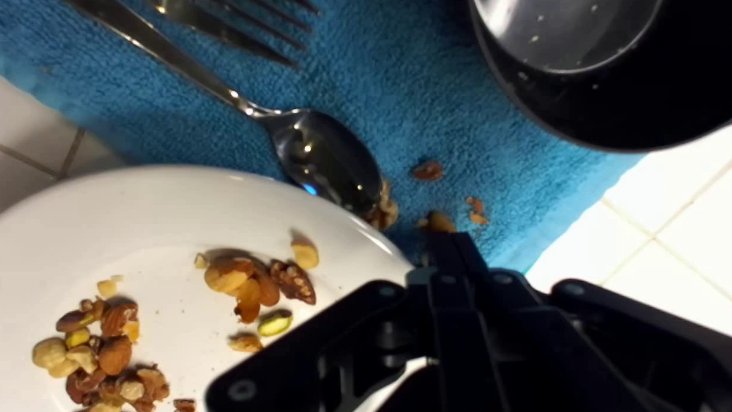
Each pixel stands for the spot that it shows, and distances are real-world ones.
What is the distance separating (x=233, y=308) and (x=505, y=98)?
14.1 centimetres

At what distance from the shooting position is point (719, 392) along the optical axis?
0.289ft

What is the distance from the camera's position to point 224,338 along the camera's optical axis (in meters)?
0.20

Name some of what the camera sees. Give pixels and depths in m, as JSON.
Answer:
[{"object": "round white plate", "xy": [152, 207], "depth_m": 0.157}, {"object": "round black pot", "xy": [690, 80], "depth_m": 0.135}, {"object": "brown nut", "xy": [441, 220], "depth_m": 0.180}, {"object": "metal spoon", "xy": [320, 151], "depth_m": 0.163}, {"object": "blue terry towel", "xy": [401, 99], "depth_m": 0.159}]

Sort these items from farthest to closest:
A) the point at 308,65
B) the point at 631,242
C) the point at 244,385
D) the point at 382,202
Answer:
the point at 631,242 → the point at 382,202 → the point at 308,65 → the point at 244,385

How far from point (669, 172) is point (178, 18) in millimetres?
198

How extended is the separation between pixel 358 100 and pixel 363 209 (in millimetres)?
42

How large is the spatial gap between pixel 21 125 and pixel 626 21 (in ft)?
0.71

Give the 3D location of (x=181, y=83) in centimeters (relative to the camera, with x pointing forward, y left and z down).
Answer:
(15.1, 6.3, -4.2)

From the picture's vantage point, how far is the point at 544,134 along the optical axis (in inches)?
6.58

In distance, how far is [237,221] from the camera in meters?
0.16

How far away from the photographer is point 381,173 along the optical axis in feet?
0.55

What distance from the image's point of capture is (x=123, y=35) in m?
0.14

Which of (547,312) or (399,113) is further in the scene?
(399,113)

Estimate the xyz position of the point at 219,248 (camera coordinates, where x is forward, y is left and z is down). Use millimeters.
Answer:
(174, 58, 17)

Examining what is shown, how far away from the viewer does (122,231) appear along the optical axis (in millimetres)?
163

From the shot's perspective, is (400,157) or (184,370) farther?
(184,370)

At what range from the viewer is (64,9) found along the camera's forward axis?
139mm
